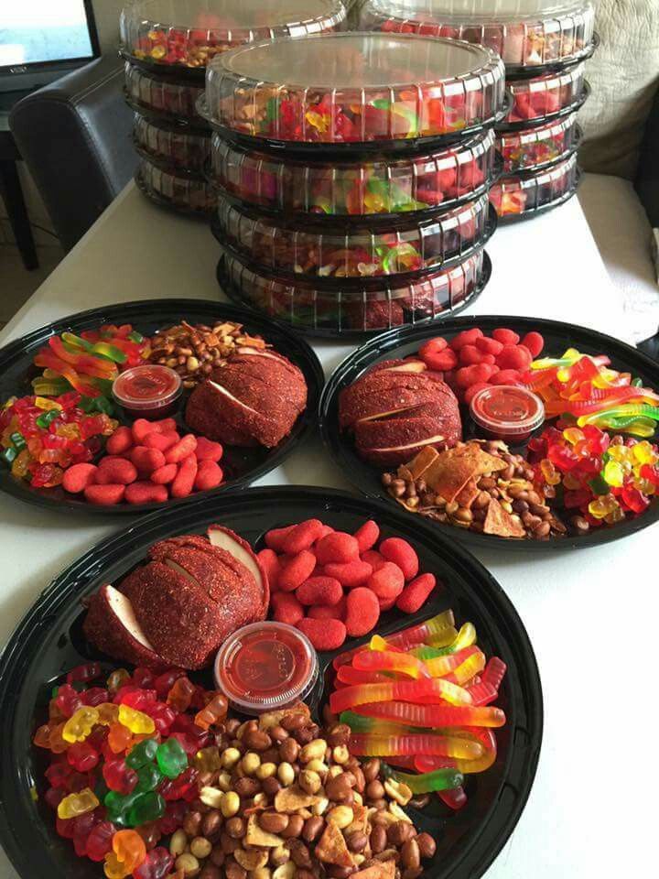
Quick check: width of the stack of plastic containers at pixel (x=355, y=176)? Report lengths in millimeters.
About 304mm.
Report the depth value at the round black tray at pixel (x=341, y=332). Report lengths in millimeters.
The depth is 1293mm.
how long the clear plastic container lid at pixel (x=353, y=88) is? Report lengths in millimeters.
About 303mm, I think.
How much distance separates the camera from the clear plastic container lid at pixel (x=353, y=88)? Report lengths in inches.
I'd say 45.6in.
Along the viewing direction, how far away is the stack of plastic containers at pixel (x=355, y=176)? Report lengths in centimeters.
Close to 118.3cm.
